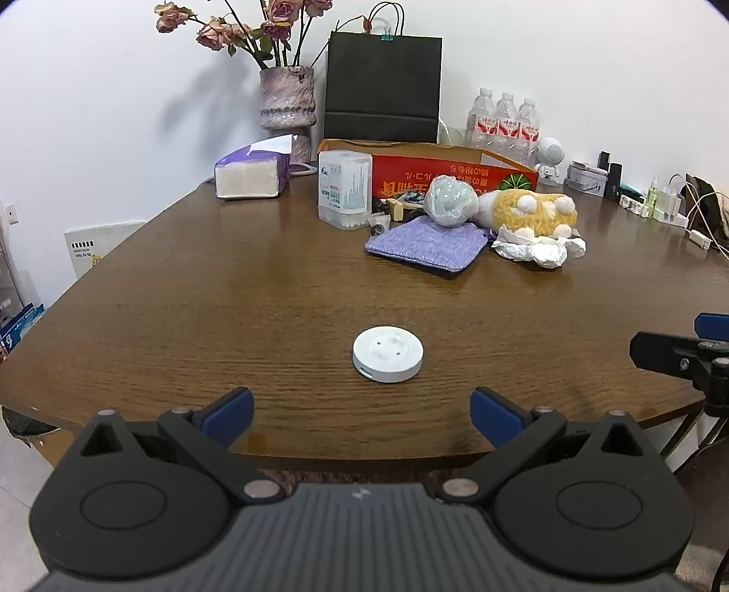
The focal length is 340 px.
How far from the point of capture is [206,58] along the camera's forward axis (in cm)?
65.9

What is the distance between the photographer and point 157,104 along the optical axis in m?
0.711

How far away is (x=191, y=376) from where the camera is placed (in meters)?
0.180

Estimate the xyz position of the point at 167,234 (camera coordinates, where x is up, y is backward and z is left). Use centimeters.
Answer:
(9.0, -37.2, 24.5)

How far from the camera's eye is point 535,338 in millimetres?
221

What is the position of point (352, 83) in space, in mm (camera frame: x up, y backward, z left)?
(492, -636, 22)

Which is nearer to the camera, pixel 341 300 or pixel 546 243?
pixel 341 300

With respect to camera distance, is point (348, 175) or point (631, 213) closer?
point (348, 175)

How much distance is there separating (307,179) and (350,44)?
347mm

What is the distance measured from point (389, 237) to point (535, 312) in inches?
6.08

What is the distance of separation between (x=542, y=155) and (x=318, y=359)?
0.875 metres

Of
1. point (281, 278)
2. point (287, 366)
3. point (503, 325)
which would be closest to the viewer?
point (287, 366)

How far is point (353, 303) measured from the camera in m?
0.251

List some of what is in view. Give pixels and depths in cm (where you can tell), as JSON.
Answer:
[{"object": "black paper bag", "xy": [382, 89], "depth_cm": 64.4}, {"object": "open red cardboard box", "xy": [437, 170]}, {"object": "tissue pack", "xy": [253, 173], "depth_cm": 46.6}, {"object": "clear swab box", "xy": [344, 189]}, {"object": "white round puck", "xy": [387, 354], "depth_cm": 19.2}]

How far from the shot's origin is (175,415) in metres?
0.086

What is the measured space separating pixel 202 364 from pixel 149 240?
0.874 feet

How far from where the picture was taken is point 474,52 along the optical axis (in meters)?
0.661

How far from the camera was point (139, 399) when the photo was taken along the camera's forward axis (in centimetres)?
16.0
